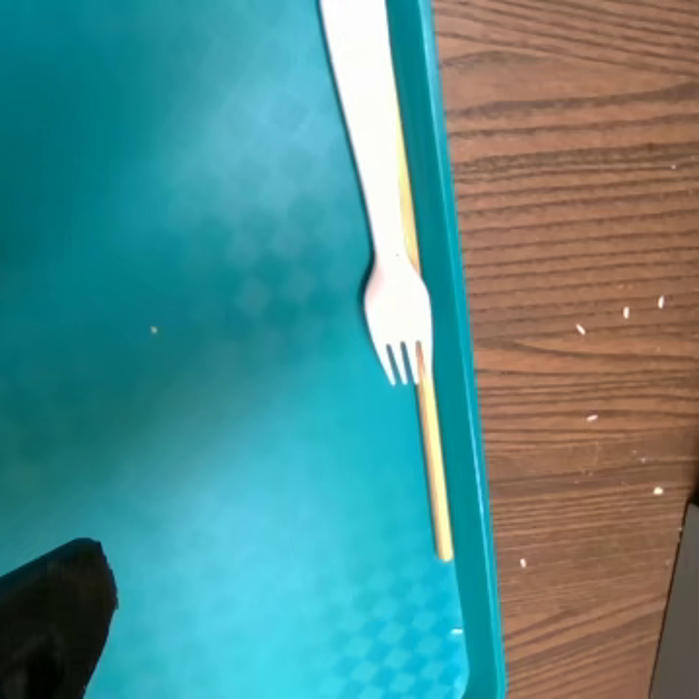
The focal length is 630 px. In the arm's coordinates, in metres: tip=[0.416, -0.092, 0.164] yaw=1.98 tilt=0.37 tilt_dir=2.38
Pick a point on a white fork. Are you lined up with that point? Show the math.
White fork: pixel (397, 299)
Going straight down, the gripper lands at: (268, 311)
Error right in the image ≈ 0.048 m
Error up in the image ≈ 0.004 m
Image right, in the arm's axes = (cos(yaw), sin(yaw)) = (cos(1.98), sin(1.98)) = (-0.398, 0.917)
Image up, in the arm's axes = (-sin(yaw), cos(yaw)) = (-0.917, -0.398)
Move = error right × image right + error up × image up = 0.048 × (-0.398, 0.917) + 0.004 × (-0.917, -0.398) = (-0.023, 0.042) m
Goal = tip + move = (0.416, -0.092) + (-0.023, 0.042) = (0.393, -0.050) m
Distance to move = √((-0.023)² + 0.042²) = 0.048 m
Lined up (within 0.02 m)? 0.048 ≥ 0.02, so no
